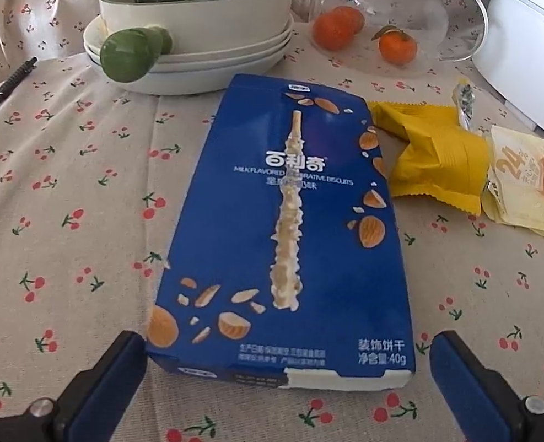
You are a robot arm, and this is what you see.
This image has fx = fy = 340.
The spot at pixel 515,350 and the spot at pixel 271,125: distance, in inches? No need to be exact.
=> Looks like 7 in.
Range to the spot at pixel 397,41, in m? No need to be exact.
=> Around 0.28 m.
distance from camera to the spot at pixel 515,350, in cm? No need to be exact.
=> Roughly 13 cm from the viewpoint.
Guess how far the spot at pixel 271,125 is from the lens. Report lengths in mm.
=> Roughly 171 mm from the viewpoint.
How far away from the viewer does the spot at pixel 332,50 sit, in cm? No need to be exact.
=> Somewhere near 29 cm.
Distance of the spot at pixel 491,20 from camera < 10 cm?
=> No
